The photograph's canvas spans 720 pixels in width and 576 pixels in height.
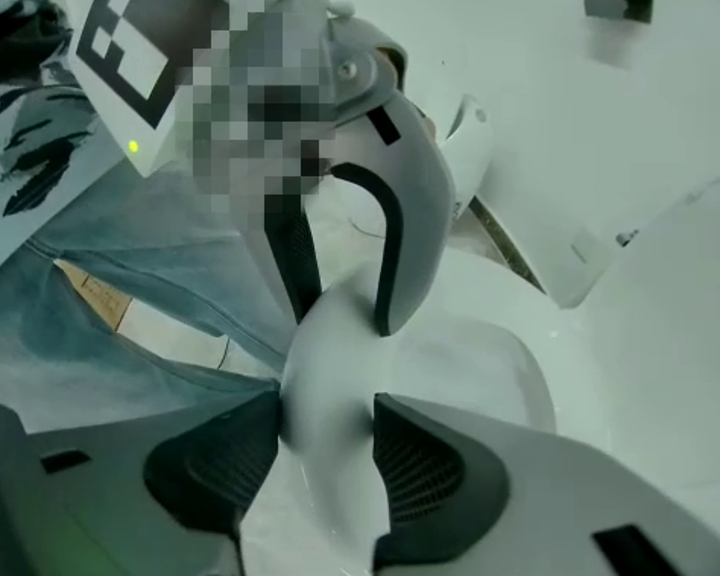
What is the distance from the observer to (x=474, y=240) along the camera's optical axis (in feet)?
3.60

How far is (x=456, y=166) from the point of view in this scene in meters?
0.79

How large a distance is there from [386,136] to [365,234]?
1087 millimetres

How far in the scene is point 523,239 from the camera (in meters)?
0.89

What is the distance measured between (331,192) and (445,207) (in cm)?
138.5

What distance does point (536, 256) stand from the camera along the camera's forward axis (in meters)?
0.82

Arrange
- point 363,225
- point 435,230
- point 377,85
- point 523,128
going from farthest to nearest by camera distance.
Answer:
point 363,225
point 523,128
point 435,230
point 377,85

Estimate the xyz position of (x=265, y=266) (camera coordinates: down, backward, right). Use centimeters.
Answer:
(-1.2, -12.2, -5.4)

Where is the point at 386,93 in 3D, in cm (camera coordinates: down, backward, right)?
(-6.2, -6.1, 1.0)

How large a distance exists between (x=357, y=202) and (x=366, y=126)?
1.15 m

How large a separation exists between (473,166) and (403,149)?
95.9 centimetres

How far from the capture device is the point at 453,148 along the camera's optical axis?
0.74 metres

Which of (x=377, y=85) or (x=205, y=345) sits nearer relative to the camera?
(x=377, y=85)

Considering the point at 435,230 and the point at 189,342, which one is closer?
the point at 435,230

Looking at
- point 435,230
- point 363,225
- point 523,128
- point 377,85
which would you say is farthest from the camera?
point 363,225

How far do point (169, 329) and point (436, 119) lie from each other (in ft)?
4.83

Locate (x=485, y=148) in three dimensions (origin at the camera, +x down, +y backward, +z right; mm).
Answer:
(-533, -763, 500)

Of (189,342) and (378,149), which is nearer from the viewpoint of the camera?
(378,149)

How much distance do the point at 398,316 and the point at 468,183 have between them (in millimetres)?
970

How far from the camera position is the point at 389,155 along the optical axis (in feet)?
0.25

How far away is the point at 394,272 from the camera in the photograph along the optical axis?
0.11 meters

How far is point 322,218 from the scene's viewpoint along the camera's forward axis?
47.50 inches

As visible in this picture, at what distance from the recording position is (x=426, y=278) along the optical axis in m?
0.11
